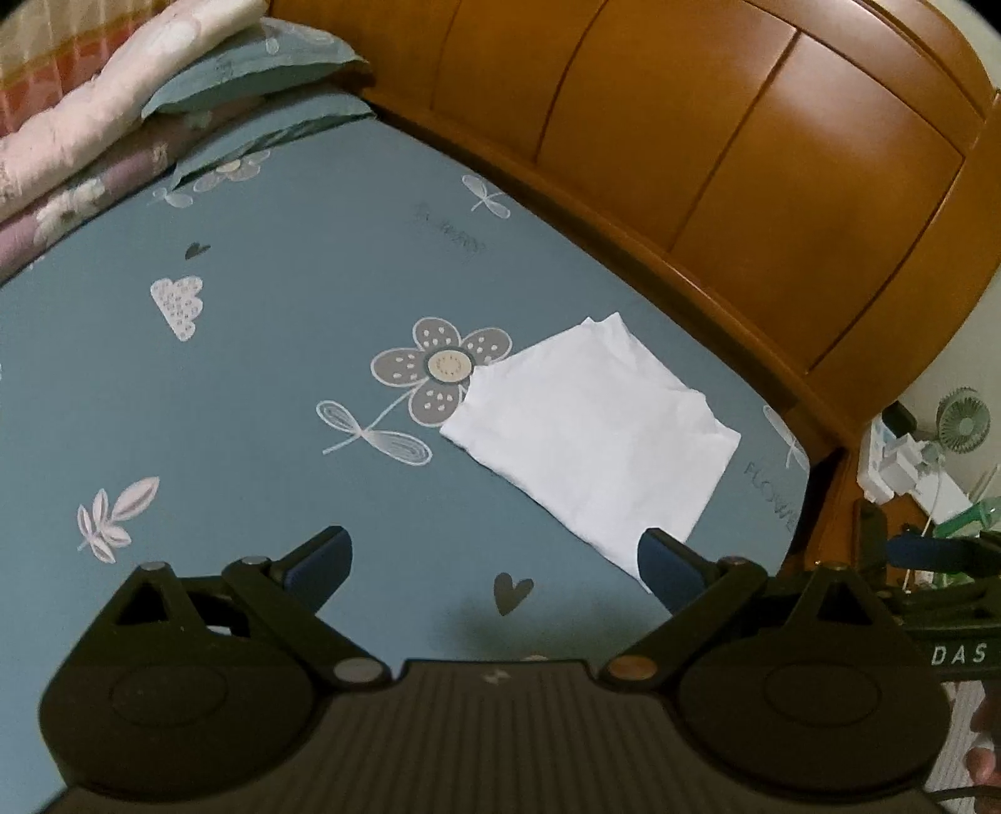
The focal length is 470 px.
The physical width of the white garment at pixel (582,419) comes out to 287 mm.
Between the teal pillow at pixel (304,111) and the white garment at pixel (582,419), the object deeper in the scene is the teal pillow.
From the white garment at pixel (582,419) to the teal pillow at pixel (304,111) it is 801 mm.
